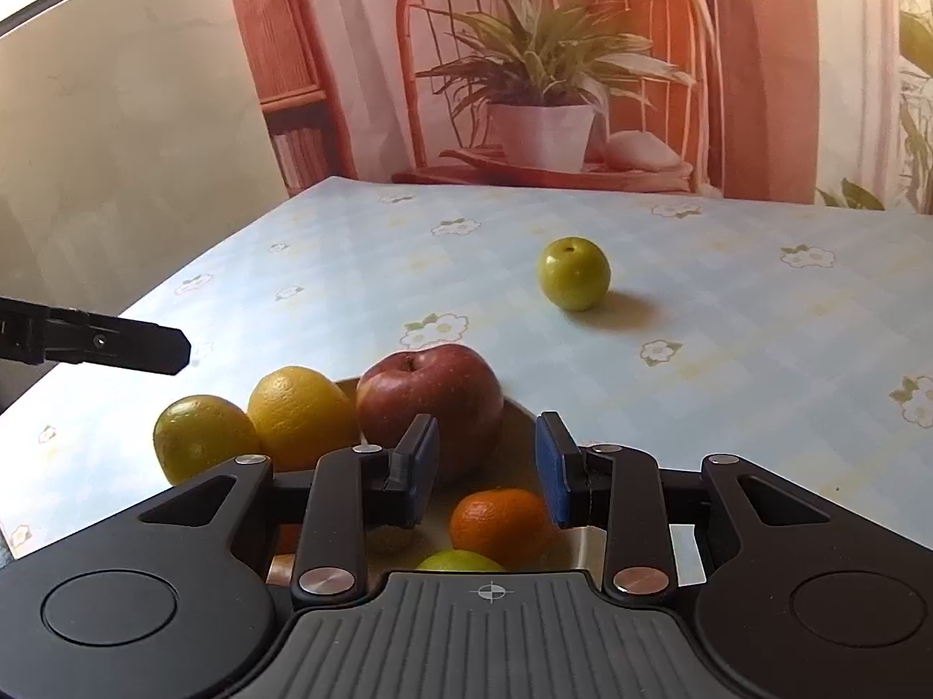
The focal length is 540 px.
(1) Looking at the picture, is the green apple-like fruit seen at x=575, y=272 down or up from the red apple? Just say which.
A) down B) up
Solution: B
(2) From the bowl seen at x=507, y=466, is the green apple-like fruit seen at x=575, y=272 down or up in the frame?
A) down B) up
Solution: B
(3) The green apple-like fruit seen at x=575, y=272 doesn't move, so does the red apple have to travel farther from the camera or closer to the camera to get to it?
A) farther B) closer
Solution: A
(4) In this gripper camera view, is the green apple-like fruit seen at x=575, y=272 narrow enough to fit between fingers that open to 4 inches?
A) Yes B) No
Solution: A
